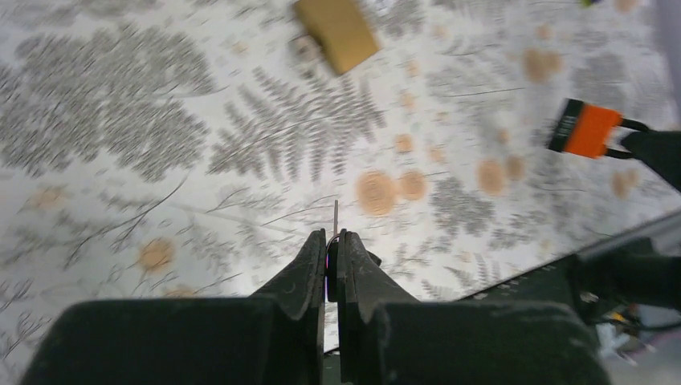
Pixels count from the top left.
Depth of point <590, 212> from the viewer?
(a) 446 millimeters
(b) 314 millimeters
(a) 446 millimeters
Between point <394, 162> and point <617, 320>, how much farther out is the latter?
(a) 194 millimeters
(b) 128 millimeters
(b) 128 millimeters
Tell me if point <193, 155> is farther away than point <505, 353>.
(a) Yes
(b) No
(a) Yes
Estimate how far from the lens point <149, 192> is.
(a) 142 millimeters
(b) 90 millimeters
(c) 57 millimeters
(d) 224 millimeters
(d) 224 millimeters
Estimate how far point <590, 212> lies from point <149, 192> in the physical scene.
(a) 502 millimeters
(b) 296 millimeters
(a) 502 millimeters
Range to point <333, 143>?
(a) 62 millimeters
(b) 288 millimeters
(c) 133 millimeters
(b) 288 millimeters
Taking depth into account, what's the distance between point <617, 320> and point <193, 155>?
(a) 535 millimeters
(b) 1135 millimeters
(a) 535 millimeters
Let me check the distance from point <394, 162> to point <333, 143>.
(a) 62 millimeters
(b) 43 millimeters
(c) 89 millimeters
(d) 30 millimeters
(a) 62 millimeters
